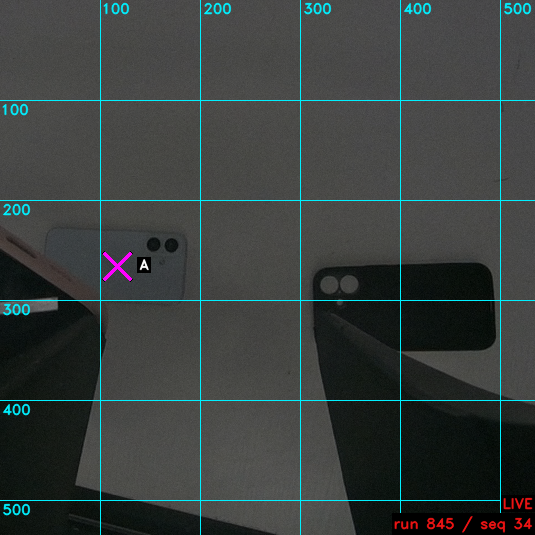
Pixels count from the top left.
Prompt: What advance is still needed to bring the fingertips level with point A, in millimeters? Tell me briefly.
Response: It's 194 mm.

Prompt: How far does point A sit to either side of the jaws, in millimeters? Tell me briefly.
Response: About 92 mm to the left, I think.

